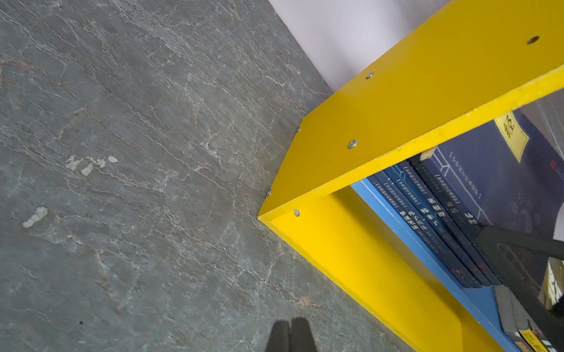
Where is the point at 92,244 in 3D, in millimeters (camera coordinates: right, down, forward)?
(-152, 52, 216)

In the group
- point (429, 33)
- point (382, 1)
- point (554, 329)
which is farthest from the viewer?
point (382, 1)

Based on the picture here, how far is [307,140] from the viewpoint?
14.25 inches

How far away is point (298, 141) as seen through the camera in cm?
39.5

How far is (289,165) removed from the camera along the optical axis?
35.3cm

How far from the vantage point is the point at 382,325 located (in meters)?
0.402

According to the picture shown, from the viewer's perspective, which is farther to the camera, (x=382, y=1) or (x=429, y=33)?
(x=382, y=1)

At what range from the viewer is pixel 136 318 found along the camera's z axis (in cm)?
21.7

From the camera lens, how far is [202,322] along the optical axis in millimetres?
247

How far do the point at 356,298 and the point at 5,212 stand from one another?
38.1 cm

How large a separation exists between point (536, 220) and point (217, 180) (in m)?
0.323

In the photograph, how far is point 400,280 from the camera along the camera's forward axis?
45.5cm

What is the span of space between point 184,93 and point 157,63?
0.041 meters

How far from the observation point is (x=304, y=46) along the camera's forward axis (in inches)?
20.91

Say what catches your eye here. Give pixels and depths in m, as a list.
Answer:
- floor [105,155]: 0.245 m

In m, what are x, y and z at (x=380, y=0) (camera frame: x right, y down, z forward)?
(0.169, -0.280, 0.466)

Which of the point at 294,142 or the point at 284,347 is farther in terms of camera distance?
the point at 294,142

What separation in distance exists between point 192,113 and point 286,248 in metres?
0.191
